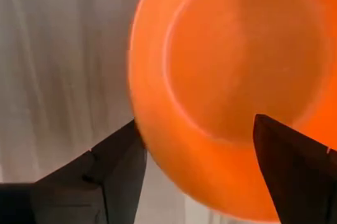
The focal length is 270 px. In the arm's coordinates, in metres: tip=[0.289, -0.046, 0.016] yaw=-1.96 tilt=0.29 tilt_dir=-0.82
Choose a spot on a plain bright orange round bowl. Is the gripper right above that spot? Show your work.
Plain bright orange round bowl: pixel (282, 63)
Going straight down, the gripper lands at: (190, 112)
Gap right in the picture ≈ 0.049 m
Gap up in the picture ≈ 0.025 m
Picture right, in the arm's axes = (cos(yaw), sin(yaw)) = (cos(-1.96), sin(-1.96)) = (-0.379, -0.925)
Picture up, in the arm's axes = (-sin(yaw), cos(yaw)) = (0.925, -0.379)
Move = gap right * picture right + gap up * picture up = 0.049 * (-0.379, -0.925) + 0.025 * (0.925, -0.379) = (0.005, -0.055) m
New position = tip + move = (0.289, -0.046) + (0.005, -0.055) = (0.294, -0.101) m
Length of the move = sqrt(0.005^2 + (-0.055)^2) = 0.055 m
Lined up (within 0.02 m)? 0.055 >= 0.02, so no
